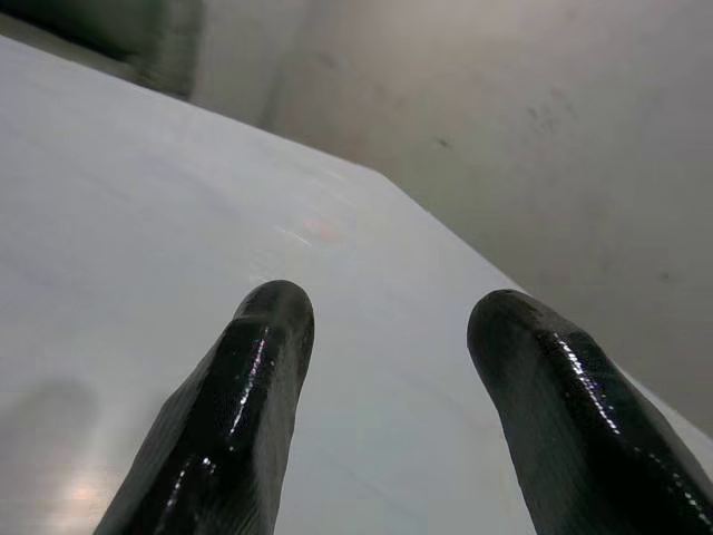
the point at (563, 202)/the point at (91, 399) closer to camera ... the point at (91, 399)
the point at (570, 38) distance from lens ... 94.3 centimeters
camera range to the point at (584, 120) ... 90.8 centimeters
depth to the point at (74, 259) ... 24.8 centimeters
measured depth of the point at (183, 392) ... 6.6 centimeters
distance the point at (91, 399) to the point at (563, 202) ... 92.1 centimeters
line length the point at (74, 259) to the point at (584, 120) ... 94.3 centimeters
